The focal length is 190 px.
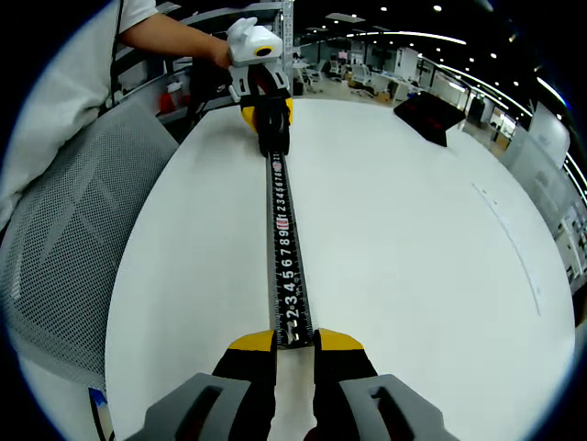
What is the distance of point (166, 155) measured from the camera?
11.90 inches

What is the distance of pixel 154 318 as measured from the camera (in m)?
0.12

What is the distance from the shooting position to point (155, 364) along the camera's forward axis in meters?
0.10

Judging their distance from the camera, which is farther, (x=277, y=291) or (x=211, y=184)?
(x=211, y=184)

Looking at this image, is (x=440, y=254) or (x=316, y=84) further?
(x=316, y=84)

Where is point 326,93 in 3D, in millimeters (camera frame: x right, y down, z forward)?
(586, -2741, 3069)

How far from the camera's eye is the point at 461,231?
18.9 cm

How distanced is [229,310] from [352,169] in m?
0.23

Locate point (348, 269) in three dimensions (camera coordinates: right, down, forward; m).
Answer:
(0.046, 0.032, 0.162)

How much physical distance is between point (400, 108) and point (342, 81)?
4731 millimetres

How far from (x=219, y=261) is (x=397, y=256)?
167 millimetres

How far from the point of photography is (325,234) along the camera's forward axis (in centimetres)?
18.3

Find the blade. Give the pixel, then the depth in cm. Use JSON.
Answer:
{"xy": [284, 248], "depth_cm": 16.1}

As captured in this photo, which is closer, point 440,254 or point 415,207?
point 440,254

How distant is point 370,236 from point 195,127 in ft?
1.52

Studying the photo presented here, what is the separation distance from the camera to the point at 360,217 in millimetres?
197

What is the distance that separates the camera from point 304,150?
28.0cm

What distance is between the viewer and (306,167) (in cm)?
25.0
